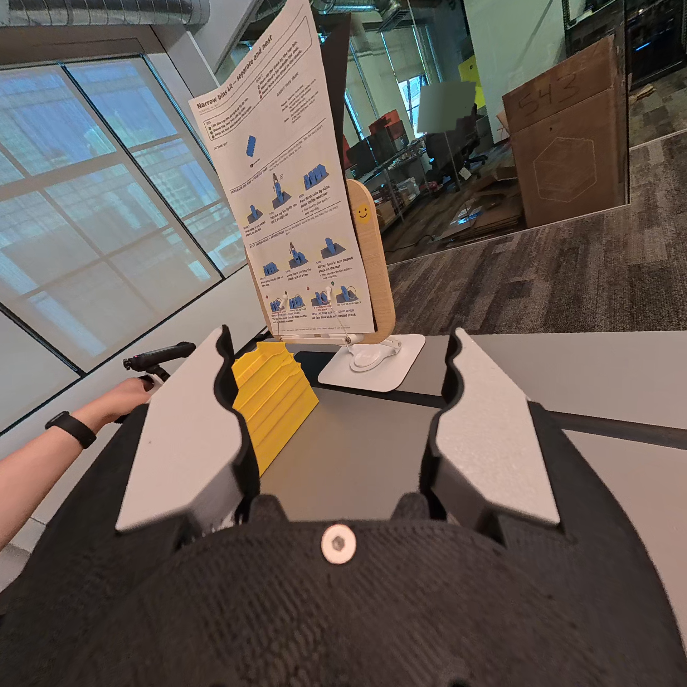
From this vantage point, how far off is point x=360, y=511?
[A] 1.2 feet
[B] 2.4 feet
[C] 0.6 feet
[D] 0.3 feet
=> A
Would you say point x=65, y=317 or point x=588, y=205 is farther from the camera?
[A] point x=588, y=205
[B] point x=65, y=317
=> B
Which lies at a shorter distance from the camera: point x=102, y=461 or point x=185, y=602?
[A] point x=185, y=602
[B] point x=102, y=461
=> A
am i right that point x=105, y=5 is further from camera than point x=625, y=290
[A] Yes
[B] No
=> A
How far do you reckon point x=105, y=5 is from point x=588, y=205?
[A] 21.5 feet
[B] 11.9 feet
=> B
